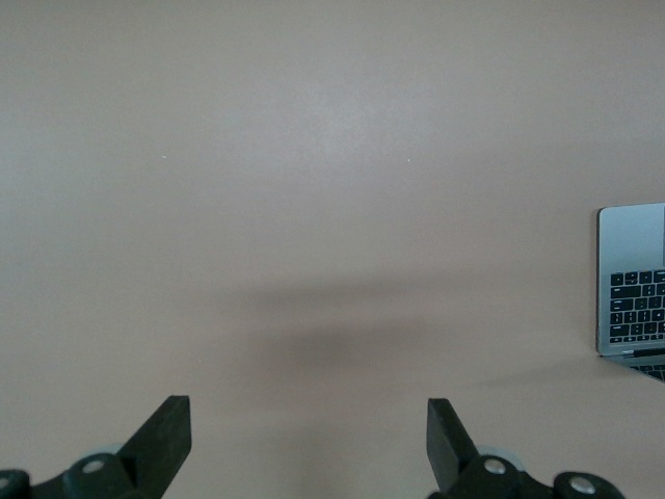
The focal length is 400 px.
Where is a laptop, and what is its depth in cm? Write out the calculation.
Position in the image: (631, 231)
Endpoints: (630, 206), (630, 367)
Apparent size = 367 - 206 = 161 px
Actual size ~ 22.9 cm
Depth = focal length * actual size / apparent size = 400 * 22.9 / 161 = 56.9 cm
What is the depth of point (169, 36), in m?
0.52
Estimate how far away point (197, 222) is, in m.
0.56
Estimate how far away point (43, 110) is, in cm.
53.9
